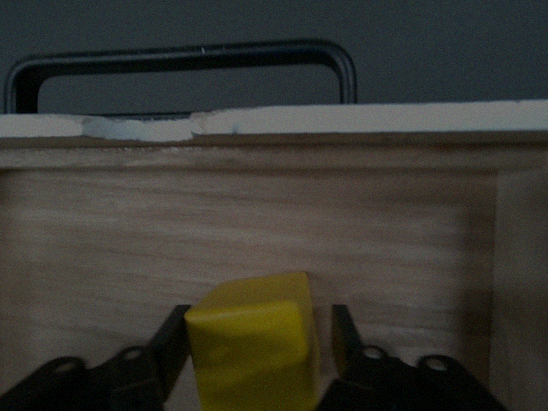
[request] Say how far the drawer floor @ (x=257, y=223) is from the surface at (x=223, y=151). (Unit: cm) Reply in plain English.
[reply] In the real scene, the drawer floor @ (x=257, y=223) and the surface at (x=223, y=151) are separated by 6 centimeters, point to point.
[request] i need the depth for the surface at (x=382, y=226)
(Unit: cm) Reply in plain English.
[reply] The camera sees the surface at (x=382, y=226) at a depth of 18 centimeters.
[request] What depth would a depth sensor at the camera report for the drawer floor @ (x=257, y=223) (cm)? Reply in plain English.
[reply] The drawer floor @ (x=257, y=223) has a depth from the camera of 19 centimeters.
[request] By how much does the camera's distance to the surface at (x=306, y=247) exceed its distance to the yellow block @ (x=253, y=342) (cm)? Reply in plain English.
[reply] Relative to the yellow block @ (x=253, y=342), the surface at (x=306, y=247) is further back by 5 centimeters.
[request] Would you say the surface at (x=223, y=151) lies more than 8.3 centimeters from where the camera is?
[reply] Yes
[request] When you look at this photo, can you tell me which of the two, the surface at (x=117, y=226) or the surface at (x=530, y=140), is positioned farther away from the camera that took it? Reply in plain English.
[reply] Of the surface at (x=117, y=226) and the surface at (x=530, y=140), the more remote from the camera is the surface at (x=117, y=226).
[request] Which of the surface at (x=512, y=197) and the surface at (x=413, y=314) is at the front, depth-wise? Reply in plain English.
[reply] Between the surface at (x=413, y=314) and the surface at (x=512, y=197), the nearer to the camera turns out to be the surface at (x=512, y=197).
